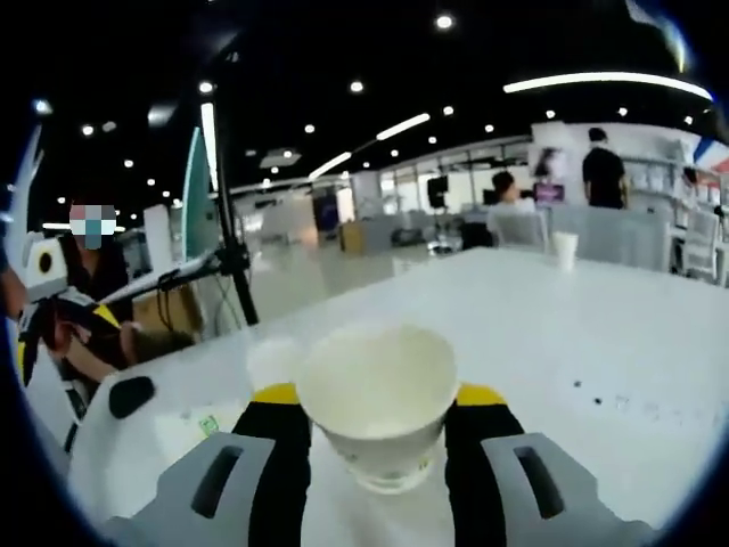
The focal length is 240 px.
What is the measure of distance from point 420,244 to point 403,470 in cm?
546.2

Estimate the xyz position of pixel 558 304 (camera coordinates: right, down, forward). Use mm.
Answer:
(317, 48, 327)

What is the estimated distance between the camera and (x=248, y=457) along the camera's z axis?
0.162ft

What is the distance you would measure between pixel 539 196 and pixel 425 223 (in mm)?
3409

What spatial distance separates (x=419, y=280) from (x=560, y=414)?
45.6cm

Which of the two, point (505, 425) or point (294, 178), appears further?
point (294, 178)

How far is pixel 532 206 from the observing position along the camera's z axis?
1.463 meters

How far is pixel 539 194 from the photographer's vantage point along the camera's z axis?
2.083 meters

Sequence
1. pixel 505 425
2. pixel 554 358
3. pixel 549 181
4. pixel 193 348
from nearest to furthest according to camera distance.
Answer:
pixel 505 425, pixel 554 358, pixel 193 348, pixel 549 181

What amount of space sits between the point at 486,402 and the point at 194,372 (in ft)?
1.272

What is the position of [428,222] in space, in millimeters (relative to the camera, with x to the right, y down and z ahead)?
(1241, -1263, 5415)

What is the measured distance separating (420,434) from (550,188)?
111.81 inches

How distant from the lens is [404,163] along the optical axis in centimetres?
522.1

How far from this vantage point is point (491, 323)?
325 mm

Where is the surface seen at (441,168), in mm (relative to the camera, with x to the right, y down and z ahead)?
(1559, -2580, 5141)

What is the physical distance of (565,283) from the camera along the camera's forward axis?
0.406 meters

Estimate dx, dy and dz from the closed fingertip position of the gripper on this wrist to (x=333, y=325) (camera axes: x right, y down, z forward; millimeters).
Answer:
(-83, 26, 270)

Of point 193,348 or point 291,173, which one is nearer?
point 193,348

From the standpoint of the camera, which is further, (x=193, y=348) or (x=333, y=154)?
(x=333, y=154)

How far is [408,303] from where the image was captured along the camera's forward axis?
17.59 inches

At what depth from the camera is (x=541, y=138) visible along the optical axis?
3.123 metres

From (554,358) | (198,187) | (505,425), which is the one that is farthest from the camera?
(198,187)

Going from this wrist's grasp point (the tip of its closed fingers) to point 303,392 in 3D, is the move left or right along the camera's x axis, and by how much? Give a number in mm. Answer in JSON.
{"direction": "left", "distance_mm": 37}

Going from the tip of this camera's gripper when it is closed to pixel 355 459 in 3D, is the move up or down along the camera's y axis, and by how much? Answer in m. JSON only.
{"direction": "down", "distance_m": 0.021}

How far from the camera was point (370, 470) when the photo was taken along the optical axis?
3.24 inches

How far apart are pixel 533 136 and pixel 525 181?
1078 mm

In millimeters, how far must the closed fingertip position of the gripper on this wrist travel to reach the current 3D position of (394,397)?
51
